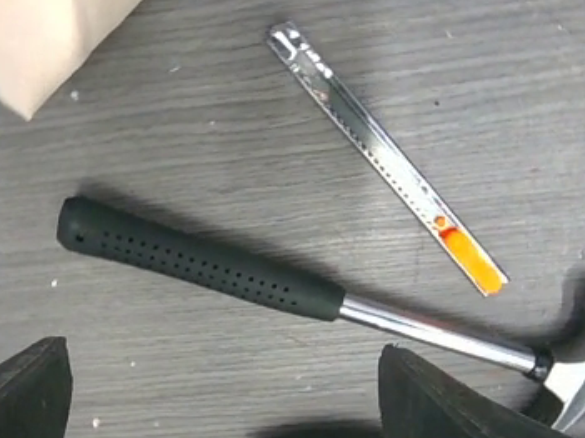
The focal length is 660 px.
Q1. Is the statement 'the hammer located at column 574, row 368 is to the left of the gripper, as the camera sees it' false or true?
A1. False.

Q2. Shifting the gripper to the camera's left: is that moving closer to the hammer located at column 574, row 368?
A2. No.

